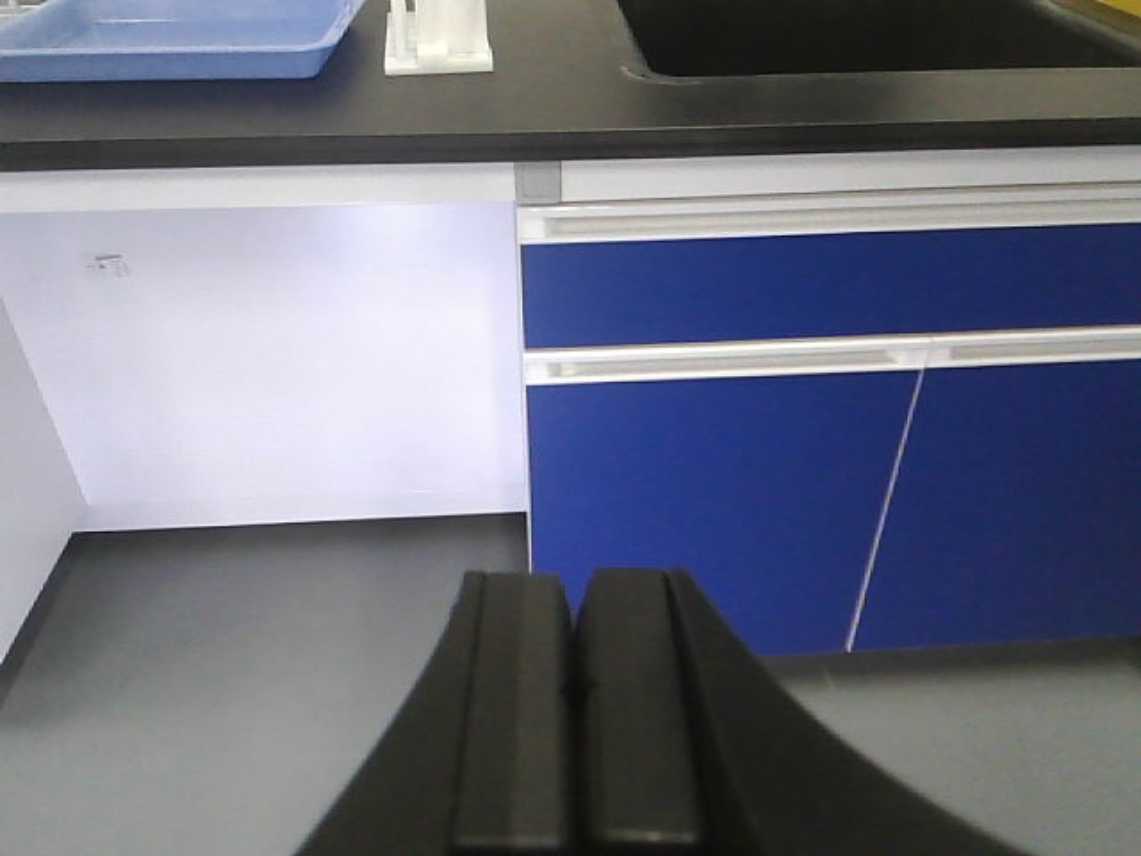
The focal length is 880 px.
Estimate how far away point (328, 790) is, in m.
1.050
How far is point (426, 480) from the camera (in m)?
1.383
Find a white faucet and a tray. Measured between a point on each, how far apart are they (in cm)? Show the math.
White faucet: pixel (437, 36), depth ≈ 83.3 cm
Tray: pixel (155, 31), depth ≈ 94.2 cm
Offset in the image plane ≈ 31.9 cm
Depth offset = 94.2 - 83.3 = 10.9 cm
Distance = √(offset in the image plane² + depth offset²) = √(31.9² + 10.9²) = 33.7 cm
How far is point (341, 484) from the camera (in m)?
1.374
